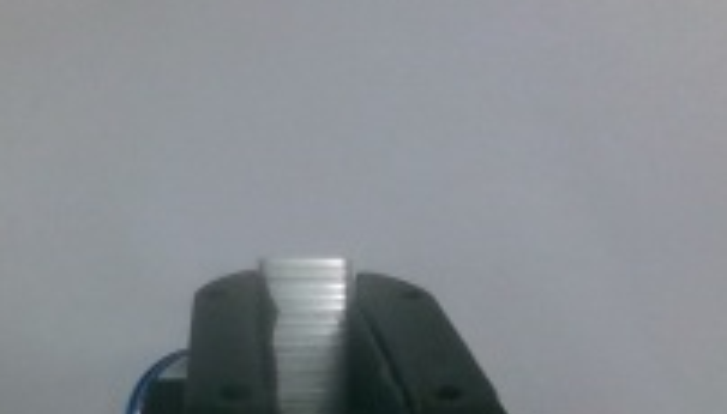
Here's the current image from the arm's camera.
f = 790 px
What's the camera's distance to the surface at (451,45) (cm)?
Approximately 21.2 cm
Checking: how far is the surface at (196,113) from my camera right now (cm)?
Approximately 19.3 cm
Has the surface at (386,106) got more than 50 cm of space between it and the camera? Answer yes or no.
No
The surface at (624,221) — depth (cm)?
Approximately 19.3 cm
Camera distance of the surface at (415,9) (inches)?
Approximately 8.5 in
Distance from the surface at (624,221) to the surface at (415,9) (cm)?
Approximately 7.6 cm
